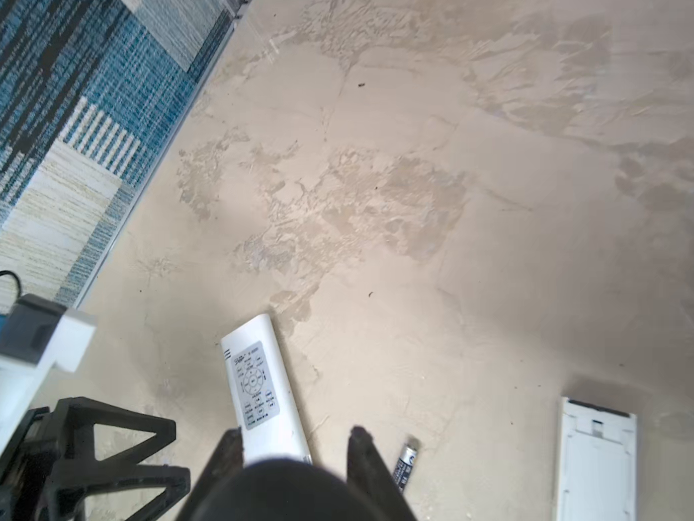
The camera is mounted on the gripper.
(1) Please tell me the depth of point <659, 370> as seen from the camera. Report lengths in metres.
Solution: 0.217 metres
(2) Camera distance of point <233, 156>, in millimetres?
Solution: 416 millimetres
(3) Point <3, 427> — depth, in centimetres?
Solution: 16.4 centimetres
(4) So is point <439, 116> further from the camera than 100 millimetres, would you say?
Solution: yes
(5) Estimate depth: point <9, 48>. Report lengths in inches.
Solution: 14.3 inches
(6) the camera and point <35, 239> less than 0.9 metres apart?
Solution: yes
